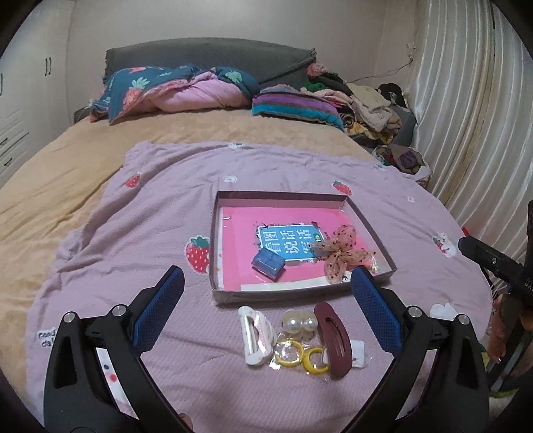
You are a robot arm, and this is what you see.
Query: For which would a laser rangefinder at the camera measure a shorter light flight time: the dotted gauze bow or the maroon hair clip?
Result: the maroon hair clip
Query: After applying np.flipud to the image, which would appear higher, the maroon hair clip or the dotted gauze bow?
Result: the maroon hair clip
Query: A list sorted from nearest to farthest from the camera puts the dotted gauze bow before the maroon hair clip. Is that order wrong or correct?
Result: wrong
